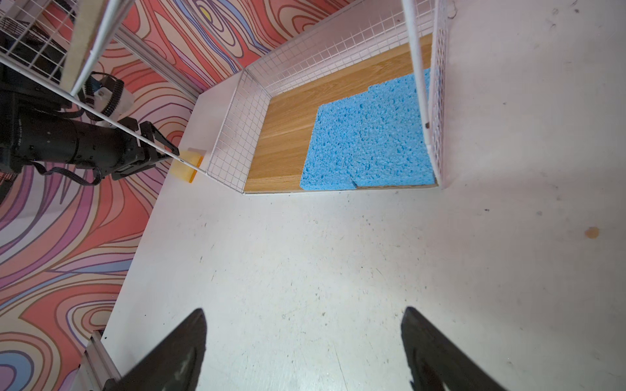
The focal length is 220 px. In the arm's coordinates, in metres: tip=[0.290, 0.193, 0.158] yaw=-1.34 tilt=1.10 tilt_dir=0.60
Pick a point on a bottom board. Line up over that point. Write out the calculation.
Bottom board: at (275, 174)
Spot straight below the gripper: (390, 322)
Offset right in the image ≈ -0.134 m
Offset up in the image ≈ 0.196 m
Image right, in the arm's axes = (cos(yaw), sin(yaw)) = (cos(-1.34), sin(-1.34)) = (0.229, -0.973)
Image up, in the arm's axes = (-sin(yaw), cos(yaw)) = (0.973, 0.229)
Move = offset right × image right + offset up × image up = -0.134 × (0.229, -0.973) + 0.196 × (0.973, 0.229) = (0.160, 0.175) m
New position = tip + move = (0.290, 0.193) + (0.160, 0.175) = (0.450, 0.368) m
Distance to move = √(0.160² + 0.175²) = 0.237 m
Lined up before moving (within 0.02 m)? 0.237 ≥ 0.02, so no
